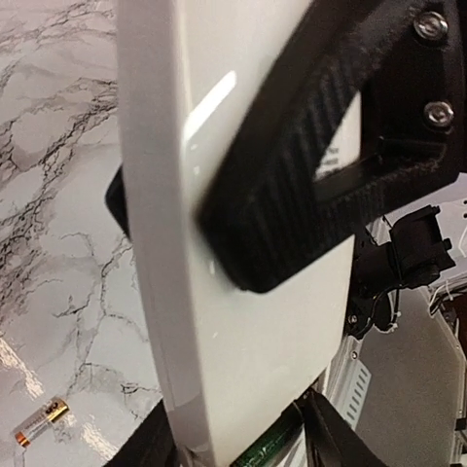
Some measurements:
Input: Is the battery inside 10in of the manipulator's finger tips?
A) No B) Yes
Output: B
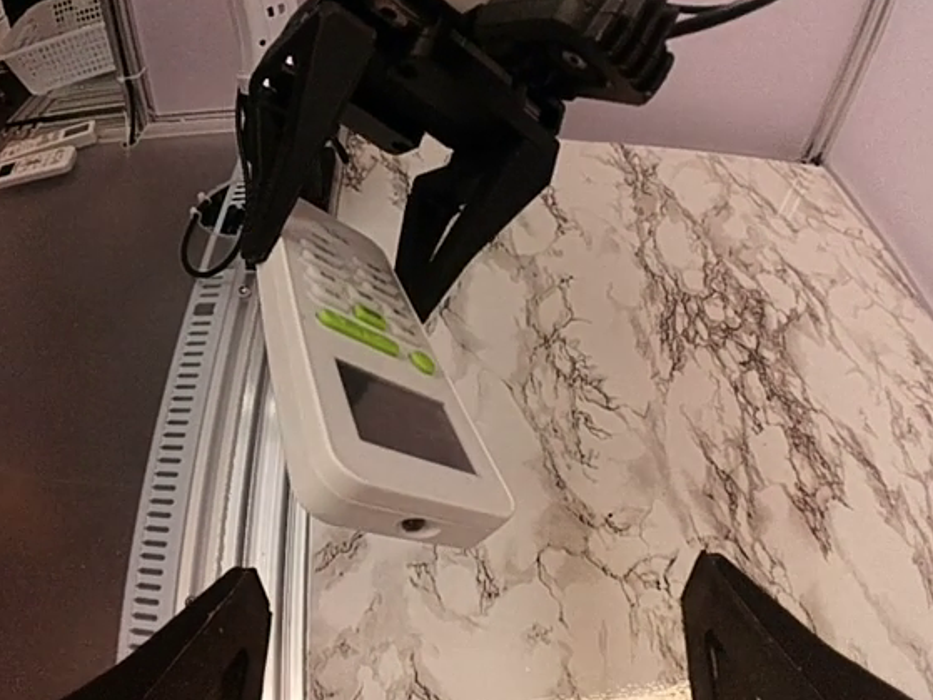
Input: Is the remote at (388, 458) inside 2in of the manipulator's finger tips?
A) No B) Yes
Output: B
